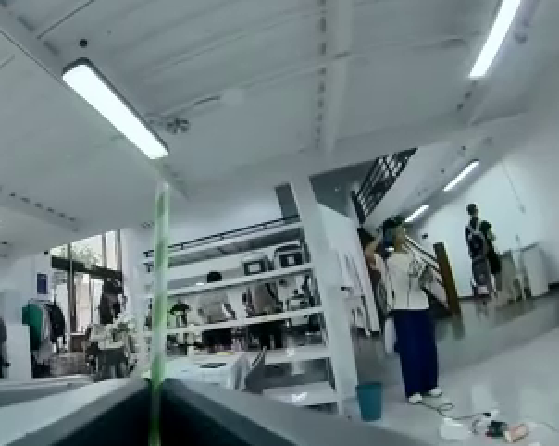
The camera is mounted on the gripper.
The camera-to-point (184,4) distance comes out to 4.3 ft.
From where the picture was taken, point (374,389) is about 6.3 ft away.
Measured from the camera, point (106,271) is 14.8 ft away.
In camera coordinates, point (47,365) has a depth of 10.0 ft.
